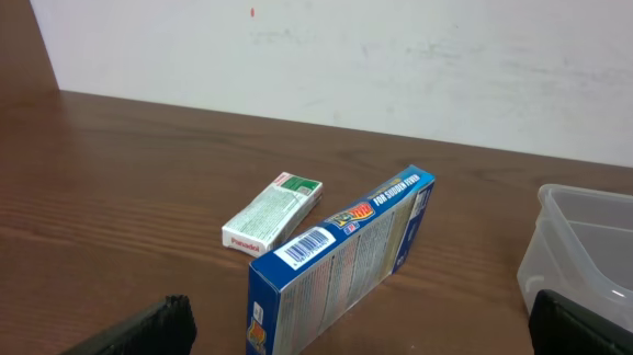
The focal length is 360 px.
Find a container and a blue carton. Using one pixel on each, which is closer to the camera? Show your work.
Container: at (612, 254), depth: about 33.8 cm
Blue carton: at (311, 278), depth: about 20.8 cm
Comparison: 20.8 < 33.8
Closer: blue carton
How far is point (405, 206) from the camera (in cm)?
27.6
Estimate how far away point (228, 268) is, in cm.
32.1
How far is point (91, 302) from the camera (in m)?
0.274
